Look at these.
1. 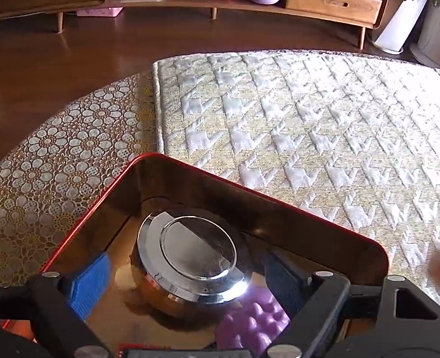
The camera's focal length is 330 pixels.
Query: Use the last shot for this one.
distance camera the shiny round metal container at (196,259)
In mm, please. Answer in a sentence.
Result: The camera is 189 mm from the shiny round metal container at (196,259).
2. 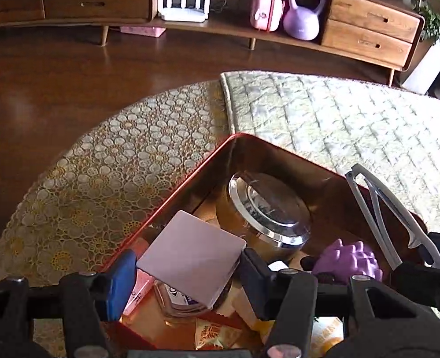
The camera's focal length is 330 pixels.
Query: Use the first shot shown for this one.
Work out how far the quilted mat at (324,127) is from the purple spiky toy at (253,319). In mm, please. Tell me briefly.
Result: Close to 250 mm.
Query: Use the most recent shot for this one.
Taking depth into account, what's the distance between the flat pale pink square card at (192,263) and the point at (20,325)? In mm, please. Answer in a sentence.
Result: I get 97 mm.
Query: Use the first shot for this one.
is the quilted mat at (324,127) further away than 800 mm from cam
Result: no
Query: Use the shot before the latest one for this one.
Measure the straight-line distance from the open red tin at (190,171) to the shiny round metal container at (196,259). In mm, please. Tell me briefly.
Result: Close to 60 mm.
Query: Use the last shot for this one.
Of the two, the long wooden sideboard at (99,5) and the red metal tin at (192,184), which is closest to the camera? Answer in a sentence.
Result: That would be the red metal tin.
